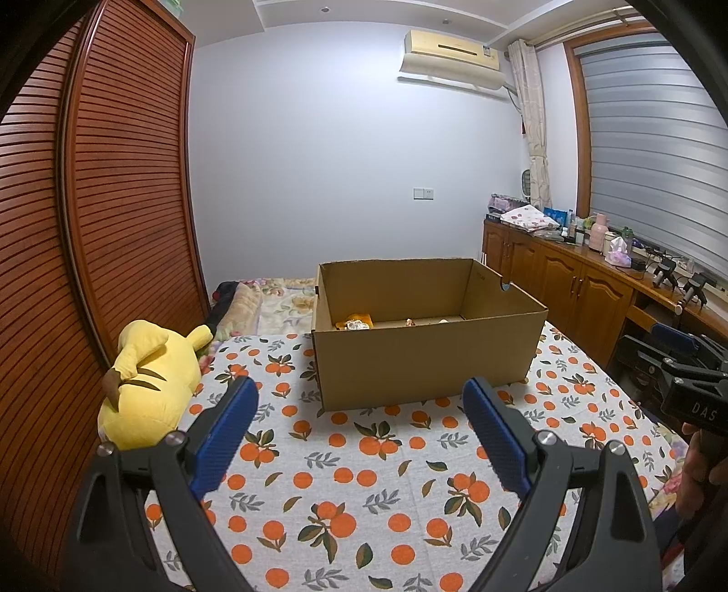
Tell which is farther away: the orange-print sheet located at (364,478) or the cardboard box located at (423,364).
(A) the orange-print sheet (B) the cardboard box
(B)
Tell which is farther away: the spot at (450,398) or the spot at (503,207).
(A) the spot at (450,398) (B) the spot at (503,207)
(B)
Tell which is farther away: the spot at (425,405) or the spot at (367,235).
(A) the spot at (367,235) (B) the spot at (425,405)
(A)
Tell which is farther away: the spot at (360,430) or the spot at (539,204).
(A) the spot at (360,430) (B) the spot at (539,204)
(B)
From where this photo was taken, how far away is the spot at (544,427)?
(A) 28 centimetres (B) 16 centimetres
(A)
